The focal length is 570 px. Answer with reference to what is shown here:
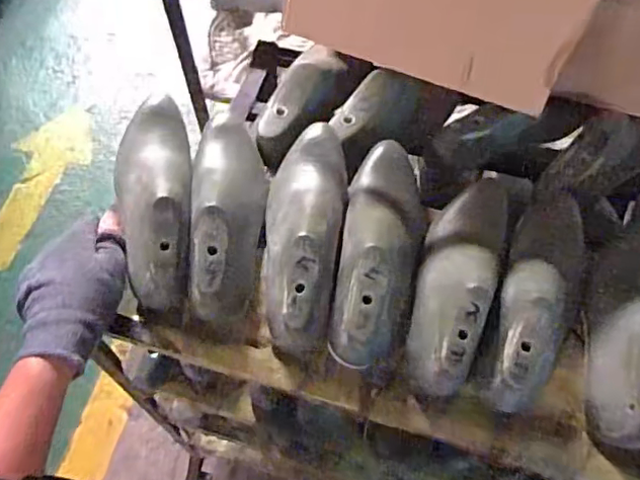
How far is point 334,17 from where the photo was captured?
0.55m

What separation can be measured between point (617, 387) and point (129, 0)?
2250 mm

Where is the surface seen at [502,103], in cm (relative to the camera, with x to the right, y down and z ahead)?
(16.9, -12.6, 54.1)

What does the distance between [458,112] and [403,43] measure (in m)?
0.14

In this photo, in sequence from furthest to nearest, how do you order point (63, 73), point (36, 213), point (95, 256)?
point (63, 73)
point (36, 213)
point (95, 256)

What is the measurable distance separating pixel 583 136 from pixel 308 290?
375 millimetres

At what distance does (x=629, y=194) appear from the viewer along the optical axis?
24.76 inches

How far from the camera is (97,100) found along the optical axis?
6.473 feet

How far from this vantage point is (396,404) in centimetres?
51.2

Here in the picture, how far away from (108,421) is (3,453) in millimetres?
1123

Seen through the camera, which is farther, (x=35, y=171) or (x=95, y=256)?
(x=35, y=171)

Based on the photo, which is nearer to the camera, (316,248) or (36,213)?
(316,248)

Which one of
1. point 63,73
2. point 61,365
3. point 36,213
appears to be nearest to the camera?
point 61,365

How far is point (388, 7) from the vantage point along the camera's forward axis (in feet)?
1.79

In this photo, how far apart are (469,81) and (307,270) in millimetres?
236

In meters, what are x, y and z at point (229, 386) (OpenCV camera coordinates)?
(-0.121, 0.195, 0.756)

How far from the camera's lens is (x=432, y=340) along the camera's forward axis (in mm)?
492

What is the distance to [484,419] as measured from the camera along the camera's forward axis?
500 mm

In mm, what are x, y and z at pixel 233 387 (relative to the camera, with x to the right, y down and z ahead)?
(-115, 196, 756)

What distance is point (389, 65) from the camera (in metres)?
0.56

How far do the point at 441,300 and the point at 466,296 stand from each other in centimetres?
3.0

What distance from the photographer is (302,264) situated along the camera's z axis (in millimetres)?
485

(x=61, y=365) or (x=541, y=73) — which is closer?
(x=61, y=365)
